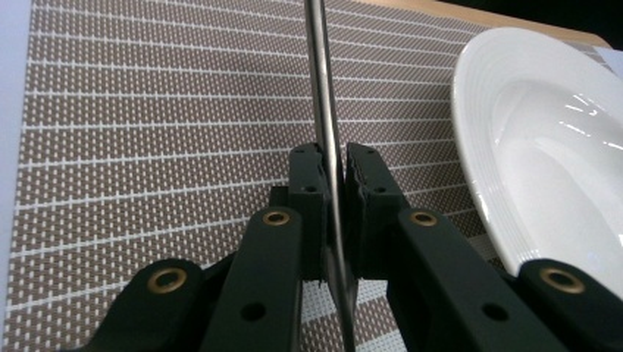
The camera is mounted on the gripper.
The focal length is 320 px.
### Where along the depth axis is the thin knife at (319, 110), counting from the camera? Give it in m. Just the number.
0.099

### i need the depth for the mat at (146, 147)
Give it in m. Just the number.
0.105

### distance from camera to the plate at (544, 147)? Give it in m. Just the number.
0.183

### What is the depth value of the point at (229, 134)? Give it in m. Just the number.
0.119

### Farther one, the point at (372, 150) or the point at (130, 19)?
point at (130, 19)

